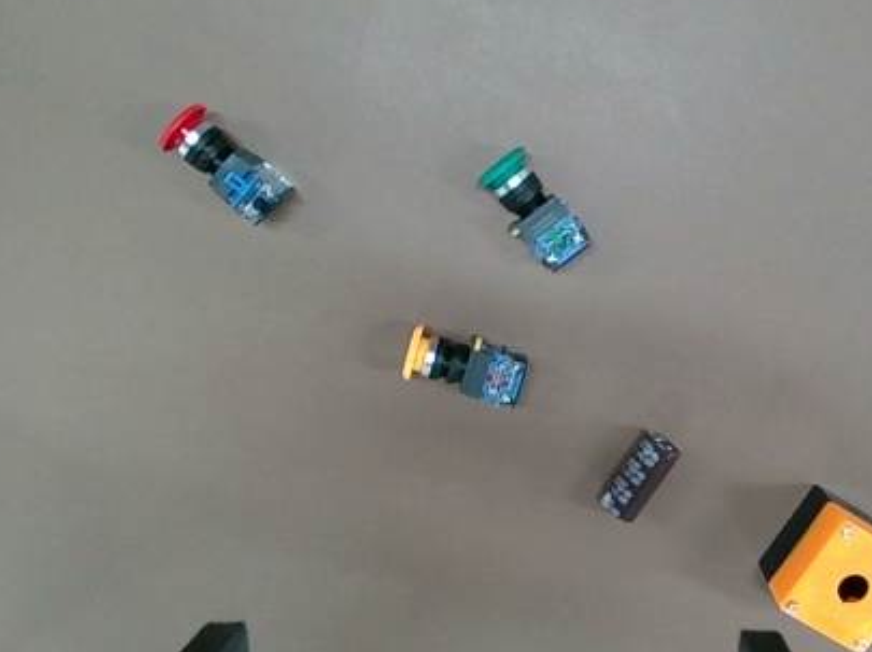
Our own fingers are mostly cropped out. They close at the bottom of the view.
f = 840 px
axial distance tip to the green cap: 39.1 cm
